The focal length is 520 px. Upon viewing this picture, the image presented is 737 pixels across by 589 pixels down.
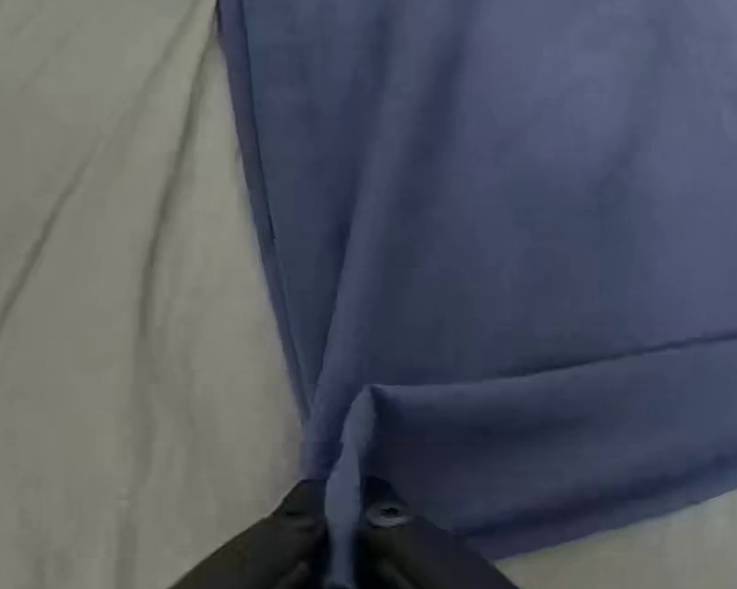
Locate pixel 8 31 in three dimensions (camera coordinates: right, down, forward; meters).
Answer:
(-0.139, -0.102, 0.151)

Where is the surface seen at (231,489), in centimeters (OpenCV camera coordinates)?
(-3.1, 4.5, 11.1)

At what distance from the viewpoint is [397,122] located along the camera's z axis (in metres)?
0.157

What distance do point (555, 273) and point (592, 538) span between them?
0.076m

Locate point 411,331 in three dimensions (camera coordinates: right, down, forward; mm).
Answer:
(11, 10, 133)

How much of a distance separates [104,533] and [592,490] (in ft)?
0.404

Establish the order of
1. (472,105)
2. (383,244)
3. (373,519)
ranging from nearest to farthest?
(373,519)
(383,244)
(472,105)

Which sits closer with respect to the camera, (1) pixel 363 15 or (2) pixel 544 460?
(2) pixel 544 460

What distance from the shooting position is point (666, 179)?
0.169 m

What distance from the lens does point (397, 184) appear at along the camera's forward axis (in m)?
0.148

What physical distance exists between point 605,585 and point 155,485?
120 mm

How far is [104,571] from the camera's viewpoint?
9.7cm

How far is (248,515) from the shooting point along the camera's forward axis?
109mm

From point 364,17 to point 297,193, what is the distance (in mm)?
88

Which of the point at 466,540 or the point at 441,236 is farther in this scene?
the point at 441,236

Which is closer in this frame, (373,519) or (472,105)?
(373,519)

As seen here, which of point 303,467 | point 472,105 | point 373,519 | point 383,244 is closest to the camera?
point 373,519

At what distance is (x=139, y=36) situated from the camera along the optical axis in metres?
0.158

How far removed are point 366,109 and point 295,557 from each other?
133 mm

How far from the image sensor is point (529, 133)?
16.6cm

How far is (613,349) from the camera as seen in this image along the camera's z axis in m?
0.140

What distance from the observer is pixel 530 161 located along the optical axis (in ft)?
0.528

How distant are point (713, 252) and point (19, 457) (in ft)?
0.731
